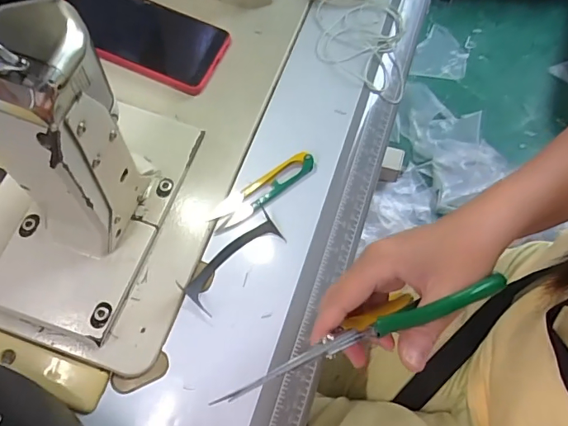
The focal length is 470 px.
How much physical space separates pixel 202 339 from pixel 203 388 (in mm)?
34

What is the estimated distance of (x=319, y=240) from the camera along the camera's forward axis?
1.254ft

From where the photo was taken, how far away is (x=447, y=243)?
281 millimetres

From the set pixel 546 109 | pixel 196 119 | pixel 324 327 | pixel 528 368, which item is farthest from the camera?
pixel 546 109

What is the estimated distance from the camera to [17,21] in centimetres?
23.5

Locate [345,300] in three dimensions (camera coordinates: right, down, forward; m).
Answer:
(0.037, 0.052, 0.279)

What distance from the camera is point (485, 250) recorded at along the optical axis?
0.284 m

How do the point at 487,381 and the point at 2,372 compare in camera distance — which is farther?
the point at 487,381

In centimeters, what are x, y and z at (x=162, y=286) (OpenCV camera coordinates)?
(-9.4, 5.7, 35.9)

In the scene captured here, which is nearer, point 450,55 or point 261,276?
point 261,276

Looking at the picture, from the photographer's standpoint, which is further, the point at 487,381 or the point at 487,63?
the point at 487,63

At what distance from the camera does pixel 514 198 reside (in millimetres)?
302

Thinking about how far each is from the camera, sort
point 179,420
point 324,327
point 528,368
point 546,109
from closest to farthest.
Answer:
point 324,327
point 179,420
point 528,368
point 546,109

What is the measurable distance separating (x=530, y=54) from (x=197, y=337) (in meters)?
1.445

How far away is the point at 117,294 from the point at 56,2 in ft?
0.664

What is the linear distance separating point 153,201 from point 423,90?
1158 millimetres

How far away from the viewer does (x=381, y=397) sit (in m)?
0.474

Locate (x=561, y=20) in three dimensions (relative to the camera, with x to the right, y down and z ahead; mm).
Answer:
(839, -583, 1433)

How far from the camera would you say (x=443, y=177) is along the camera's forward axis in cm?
124.3

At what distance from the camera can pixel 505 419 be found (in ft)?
1.144

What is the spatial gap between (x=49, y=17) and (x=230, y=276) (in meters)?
0.215

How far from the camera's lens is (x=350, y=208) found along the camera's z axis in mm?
403

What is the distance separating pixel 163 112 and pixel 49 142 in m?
0.196
